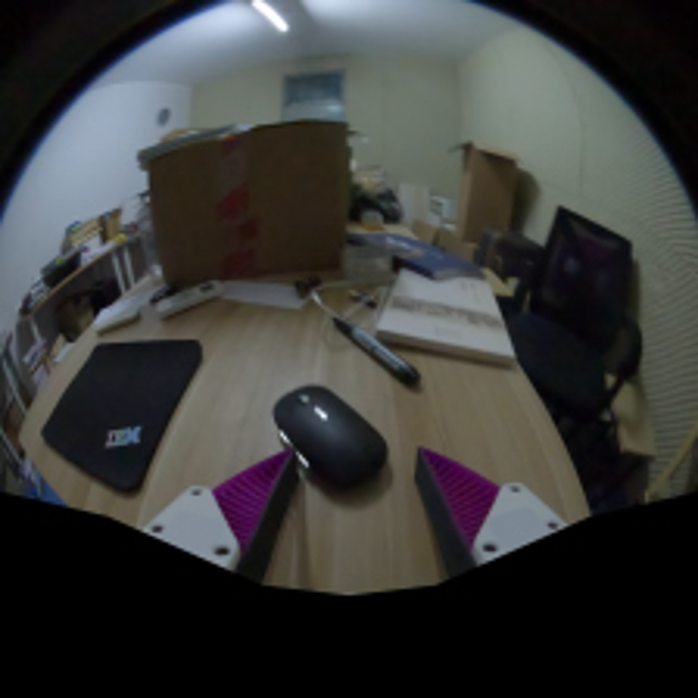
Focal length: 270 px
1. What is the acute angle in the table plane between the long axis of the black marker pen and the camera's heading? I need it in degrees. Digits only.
36
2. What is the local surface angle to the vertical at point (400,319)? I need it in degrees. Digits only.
88
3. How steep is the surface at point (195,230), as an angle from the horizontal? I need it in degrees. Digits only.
89
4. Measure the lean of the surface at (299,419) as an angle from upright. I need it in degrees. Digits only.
67
